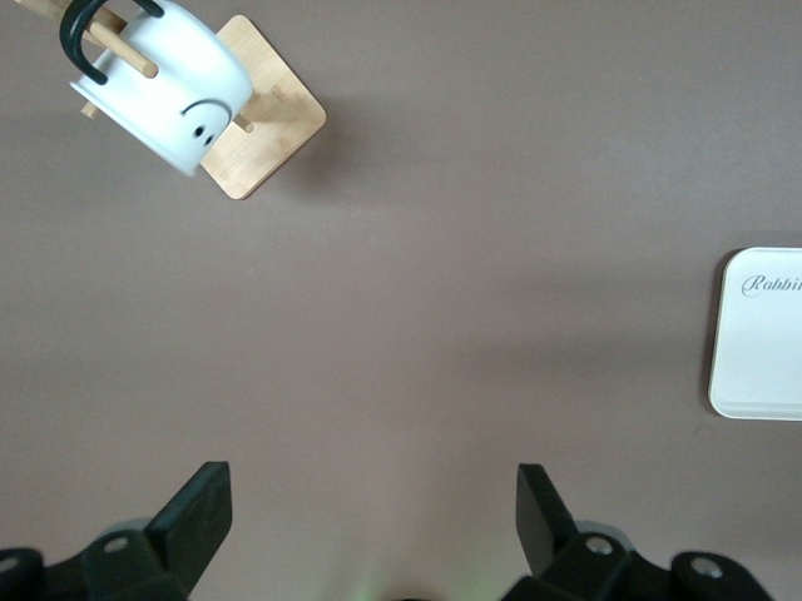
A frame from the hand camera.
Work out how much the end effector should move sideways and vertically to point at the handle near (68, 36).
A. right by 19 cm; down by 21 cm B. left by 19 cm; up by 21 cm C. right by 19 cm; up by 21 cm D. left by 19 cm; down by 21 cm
B
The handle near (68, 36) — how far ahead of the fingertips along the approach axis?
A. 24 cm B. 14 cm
B
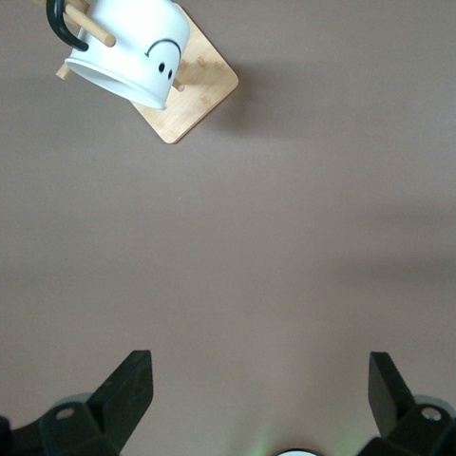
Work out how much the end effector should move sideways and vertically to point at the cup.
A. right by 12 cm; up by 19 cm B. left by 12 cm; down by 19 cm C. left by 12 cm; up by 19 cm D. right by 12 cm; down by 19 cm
C
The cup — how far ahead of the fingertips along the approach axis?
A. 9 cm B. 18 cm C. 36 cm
B
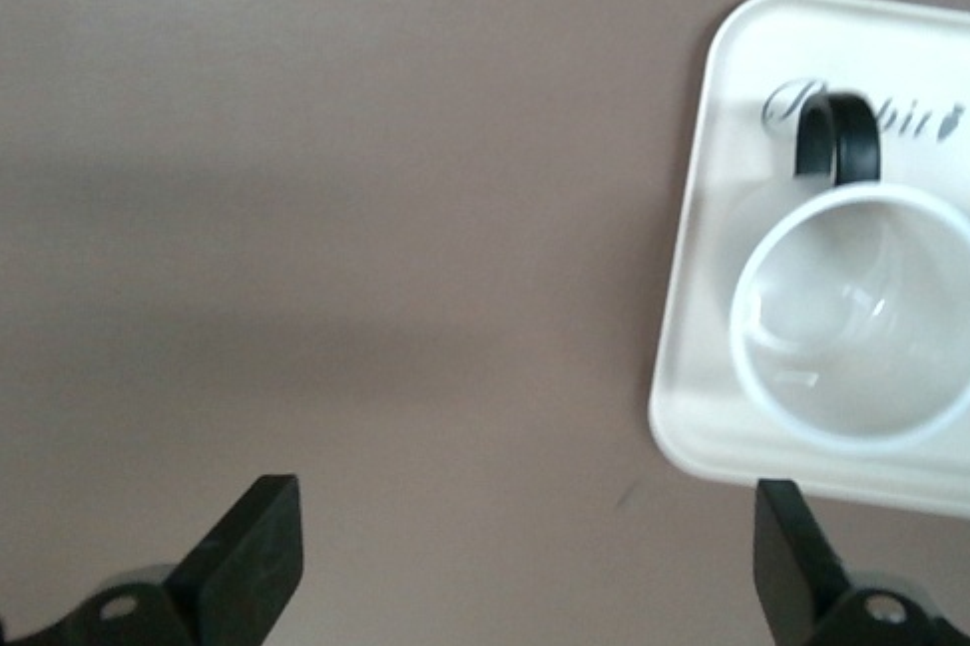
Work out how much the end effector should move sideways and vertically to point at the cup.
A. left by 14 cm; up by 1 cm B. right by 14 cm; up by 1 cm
B
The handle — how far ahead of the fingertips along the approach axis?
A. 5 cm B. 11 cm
B
